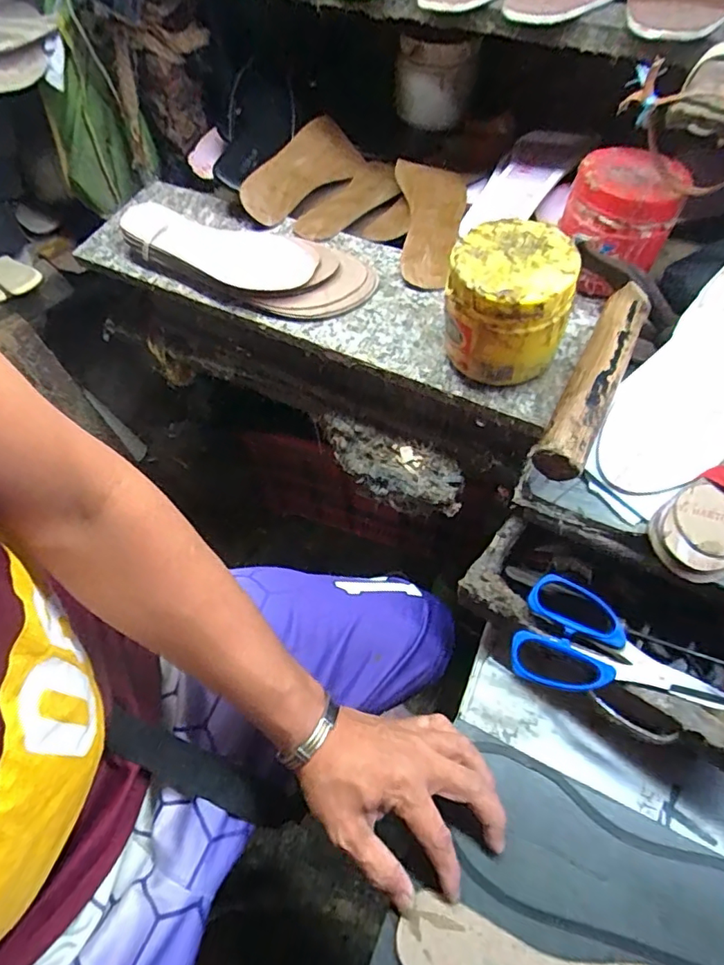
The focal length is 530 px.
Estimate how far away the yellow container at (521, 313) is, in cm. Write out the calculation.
Opposite edges: (514, 219), (514, 386)
Real size ≈ 13.4 cm
Apparent size = 386 - 219 = 167 px
Distance = focal length × real size / apparent size = 530 × 13.4 / 167 = 42.5 cm
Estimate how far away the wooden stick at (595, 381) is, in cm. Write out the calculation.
Opposite edges: (642, 290), (547, 477)
Real size ≈ 16.5 cm
Apparent size = √((642 - 547)² + (477 - 290)²) = 210 px
Distance = focal length × real size / apparent size = 530 × 16.5 / 210 = 41.6 cm
